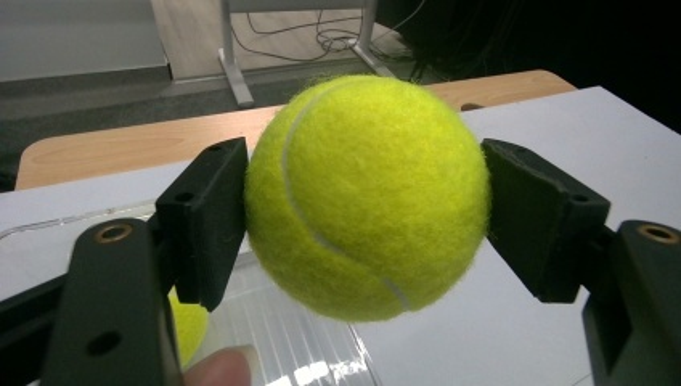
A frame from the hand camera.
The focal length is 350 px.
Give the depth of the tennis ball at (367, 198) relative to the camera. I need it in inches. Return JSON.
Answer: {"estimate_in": 3.3}
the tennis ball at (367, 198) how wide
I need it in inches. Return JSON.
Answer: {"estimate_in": 2.7}
